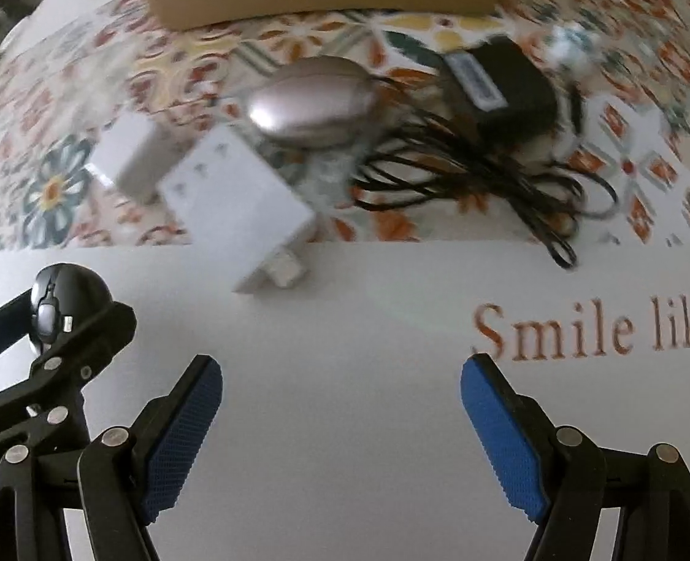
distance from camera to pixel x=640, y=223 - 14 cm
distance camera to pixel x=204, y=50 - 21 cm
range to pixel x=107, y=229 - 19 cm
